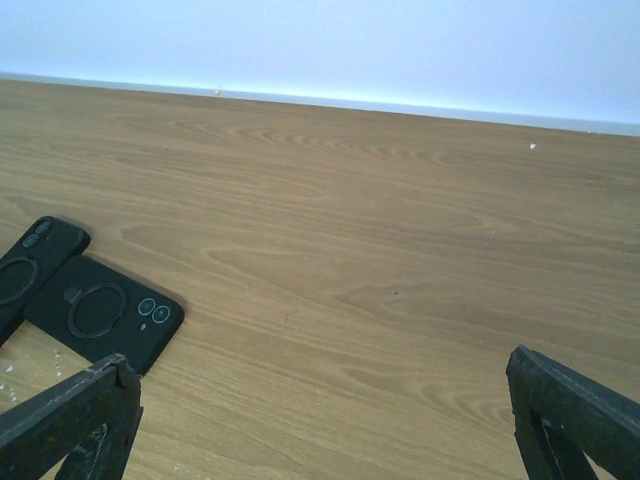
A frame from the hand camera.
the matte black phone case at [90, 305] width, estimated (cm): 8
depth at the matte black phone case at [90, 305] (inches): 14
